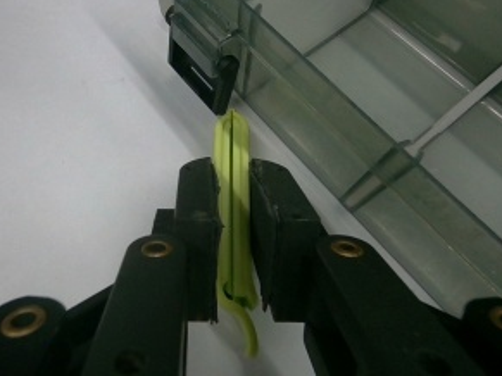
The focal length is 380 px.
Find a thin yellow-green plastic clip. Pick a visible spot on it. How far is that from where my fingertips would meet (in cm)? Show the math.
Where the fingertips would meet: at (229, 190), depth ≈ 11.2 cm
Thin yellow-green plastic clip: at (233, 285), depth ≈ 8.3 cm
Forward = object depth − fingertip depth = 8.3 − 11.2 = -2.9 cm
Right of the fingertips ≈ -0.1 cm
Down from the fingertips ≈ 1.9 cm
Total distance = √(forward² + right² + down²) = √((-2.9)² + (-0.1)² + 1.9²) = 3.5 cm
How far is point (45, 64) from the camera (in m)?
0.136
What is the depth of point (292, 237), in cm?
7.0
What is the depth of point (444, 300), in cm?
9.4
